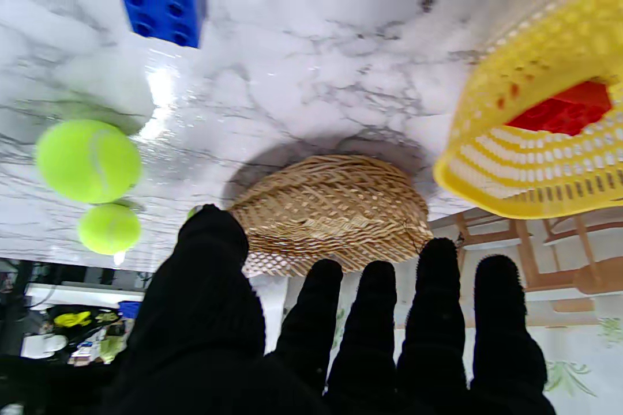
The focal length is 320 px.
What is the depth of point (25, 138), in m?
0.268
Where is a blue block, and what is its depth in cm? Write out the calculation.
Position in the image: (165, 19)
Edges: (130, 24), (202, 24)
Span in the image = 202 - 130 = 72 px
Physical span: about 3.3 cm
Depth = focal length * physical span / span in the image = 320 * 3.3 / 72 = 14.7 cm
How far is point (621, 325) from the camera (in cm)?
48.3
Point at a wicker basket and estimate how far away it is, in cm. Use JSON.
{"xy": [331, 213], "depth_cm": 25.9}
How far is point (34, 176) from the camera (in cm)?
33.3
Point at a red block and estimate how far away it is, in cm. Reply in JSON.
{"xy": [562, 109], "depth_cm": 20.2}
